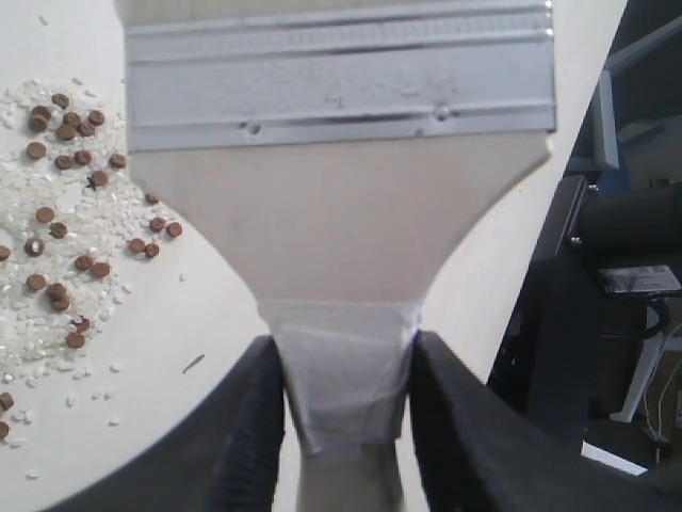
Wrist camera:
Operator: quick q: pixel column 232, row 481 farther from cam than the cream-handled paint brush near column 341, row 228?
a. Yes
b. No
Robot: b.
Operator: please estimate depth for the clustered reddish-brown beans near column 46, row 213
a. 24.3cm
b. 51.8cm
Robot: a.
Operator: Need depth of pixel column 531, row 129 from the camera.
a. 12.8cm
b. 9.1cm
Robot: b.
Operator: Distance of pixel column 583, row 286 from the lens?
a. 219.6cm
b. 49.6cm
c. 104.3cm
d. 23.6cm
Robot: b.
